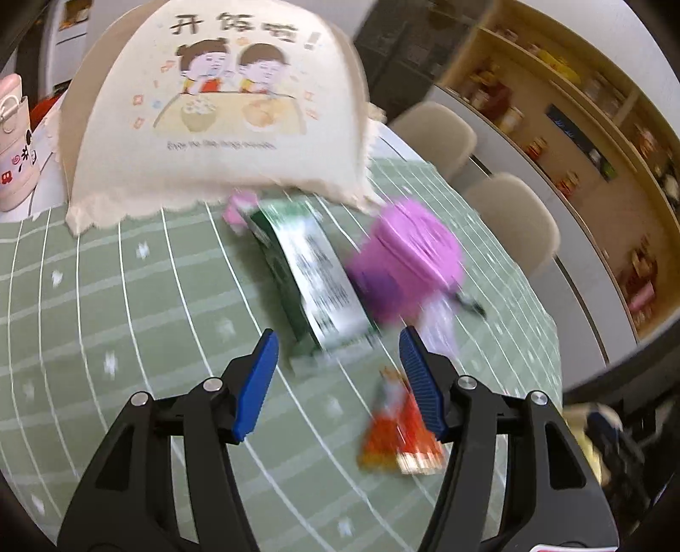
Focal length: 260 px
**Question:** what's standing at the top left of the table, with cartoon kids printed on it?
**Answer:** a cream fabric cover

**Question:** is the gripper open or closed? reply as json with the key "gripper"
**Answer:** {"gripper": "open"}

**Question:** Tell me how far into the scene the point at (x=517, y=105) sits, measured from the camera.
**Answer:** 970mm.

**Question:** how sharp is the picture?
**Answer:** a bit blurry, looks like motion blur

